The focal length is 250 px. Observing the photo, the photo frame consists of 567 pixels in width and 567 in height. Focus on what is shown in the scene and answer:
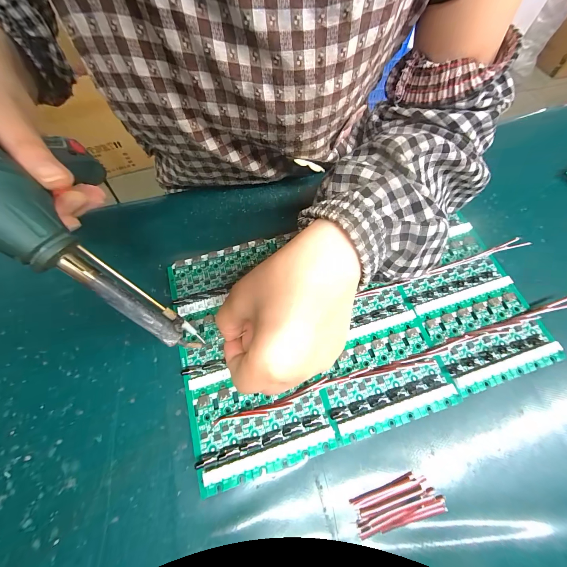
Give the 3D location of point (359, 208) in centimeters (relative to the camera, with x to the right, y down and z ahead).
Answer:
(4.6, -4.6, 15.0)

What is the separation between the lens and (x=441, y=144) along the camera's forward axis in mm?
173

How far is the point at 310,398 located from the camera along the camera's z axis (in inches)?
7.72

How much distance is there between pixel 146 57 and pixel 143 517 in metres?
0.300

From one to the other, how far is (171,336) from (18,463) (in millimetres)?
148

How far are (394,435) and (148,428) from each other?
0.188m

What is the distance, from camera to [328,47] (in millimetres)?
148

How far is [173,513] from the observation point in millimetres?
171

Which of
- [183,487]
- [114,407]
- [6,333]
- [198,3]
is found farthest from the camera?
[6,333]

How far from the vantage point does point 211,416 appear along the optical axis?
0.628 ft

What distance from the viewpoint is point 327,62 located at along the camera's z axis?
0.153 m

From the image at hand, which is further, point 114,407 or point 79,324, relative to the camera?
point 79,324

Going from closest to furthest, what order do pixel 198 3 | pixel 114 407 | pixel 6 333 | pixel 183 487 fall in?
pixel 198 3 → pixel 183 487 → pixel 114 407 → pixel 6 333

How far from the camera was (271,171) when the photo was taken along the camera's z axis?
0.822 feet

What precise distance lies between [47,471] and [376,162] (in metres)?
0.331

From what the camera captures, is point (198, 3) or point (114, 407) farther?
point (114, 407)

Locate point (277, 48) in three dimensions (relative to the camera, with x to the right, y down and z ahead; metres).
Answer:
(-0.003, -0.137, 0.145)

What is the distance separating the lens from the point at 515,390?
19.9 centimetres

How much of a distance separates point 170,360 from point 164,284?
73 millimetres

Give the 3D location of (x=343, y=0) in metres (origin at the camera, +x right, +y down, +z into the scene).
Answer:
(0.032, -0.150, 0.132)

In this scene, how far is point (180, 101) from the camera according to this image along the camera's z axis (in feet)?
0.567

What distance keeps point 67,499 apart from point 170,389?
91mm

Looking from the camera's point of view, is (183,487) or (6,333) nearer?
(183,487)
